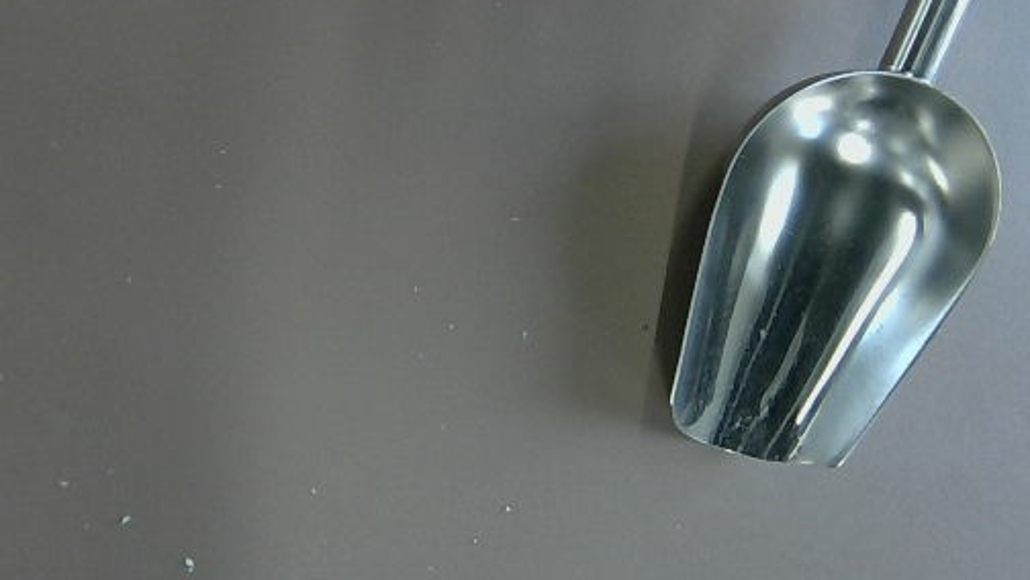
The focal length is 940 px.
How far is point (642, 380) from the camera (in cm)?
35.2
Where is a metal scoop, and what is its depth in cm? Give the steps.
Location: (853, 223)
Edges: (806, 86), (997, 213)
Size in the image = √((997 − 806)² + (213 − 86)²) = 229 px
Real size ≈ 8.0 cm
Depth = focal length × real size / size in the image = 940 × 8.0 / 229 = 32.8 cm
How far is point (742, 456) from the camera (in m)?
0.358
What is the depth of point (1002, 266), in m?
0.370
